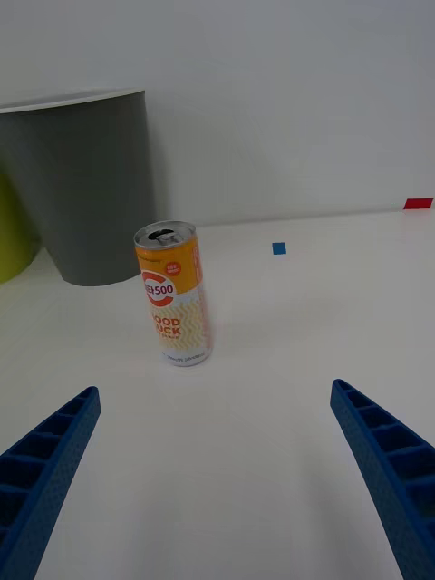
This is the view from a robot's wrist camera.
Planning a pinch grasp on the can: how wide is it?
4.8 cm
What depth does the camera see the can at?
29.7 cm
The can — how long is it?
13.7 cm
